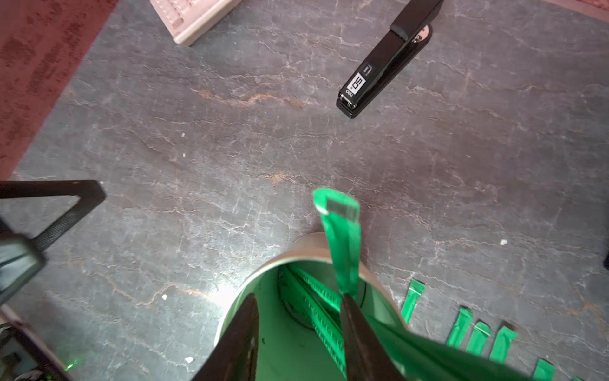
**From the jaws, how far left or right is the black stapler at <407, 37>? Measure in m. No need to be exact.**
Right by 0.11 m.

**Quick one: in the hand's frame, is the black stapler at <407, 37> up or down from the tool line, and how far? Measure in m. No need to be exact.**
Up by 0.12 m.

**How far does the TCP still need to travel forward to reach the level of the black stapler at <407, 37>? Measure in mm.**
214 mm.

